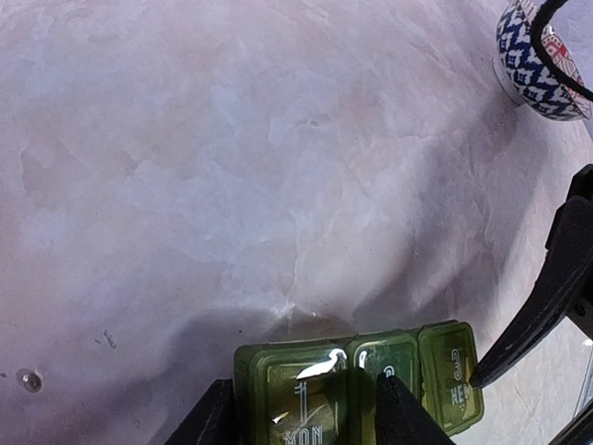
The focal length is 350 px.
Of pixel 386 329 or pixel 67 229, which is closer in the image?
pixel 67 229

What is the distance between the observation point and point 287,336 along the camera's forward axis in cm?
11.3

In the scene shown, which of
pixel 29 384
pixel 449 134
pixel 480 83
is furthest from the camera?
pixel 480 83

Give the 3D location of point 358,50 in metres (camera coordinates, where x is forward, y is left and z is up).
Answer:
(0.164, -0.031, 0.089)

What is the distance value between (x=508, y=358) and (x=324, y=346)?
0.202 ft

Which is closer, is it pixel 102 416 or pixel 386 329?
pixel 102 416

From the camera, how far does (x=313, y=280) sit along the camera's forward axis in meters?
0.122

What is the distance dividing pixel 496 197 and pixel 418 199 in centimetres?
7.4

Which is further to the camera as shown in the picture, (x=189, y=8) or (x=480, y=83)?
(x=480, y=83)

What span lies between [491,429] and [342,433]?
0.125 m

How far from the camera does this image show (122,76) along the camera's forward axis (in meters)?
0.107

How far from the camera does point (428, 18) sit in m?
0.212

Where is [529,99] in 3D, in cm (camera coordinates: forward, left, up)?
(21.3, -17.6, 9.2)

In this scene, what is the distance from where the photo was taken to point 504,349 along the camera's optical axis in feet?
0.312

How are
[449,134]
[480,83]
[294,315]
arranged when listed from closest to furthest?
[294,315] < [449,134] < [480,83]

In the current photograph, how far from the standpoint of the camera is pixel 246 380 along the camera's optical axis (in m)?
0.083

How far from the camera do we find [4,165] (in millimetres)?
82

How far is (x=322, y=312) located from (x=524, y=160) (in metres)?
0.211

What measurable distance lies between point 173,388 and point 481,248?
0.162m

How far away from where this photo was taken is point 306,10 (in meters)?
0.155

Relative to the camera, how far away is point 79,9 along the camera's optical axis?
0.103 m

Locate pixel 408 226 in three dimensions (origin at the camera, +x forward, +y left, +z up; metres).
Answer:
(0.150, -0.049, -0.002)

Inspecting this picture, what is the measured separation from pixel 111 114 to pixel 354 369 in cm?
11.1
